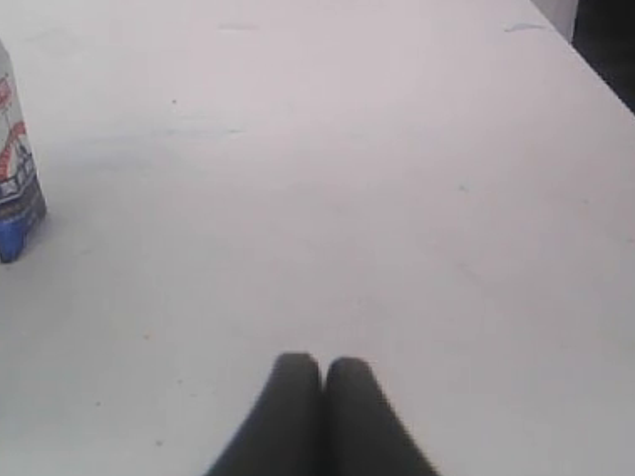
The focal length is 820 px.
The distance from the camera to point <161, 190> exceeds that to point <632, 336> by 0.102 m.
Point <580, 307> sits 0.357 m from the camera.
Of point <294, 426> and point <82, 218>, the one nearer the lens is point <294, 426>.
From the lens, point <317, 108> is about 0.507 m away.
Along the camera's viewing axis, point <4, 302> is 0.380 m out.
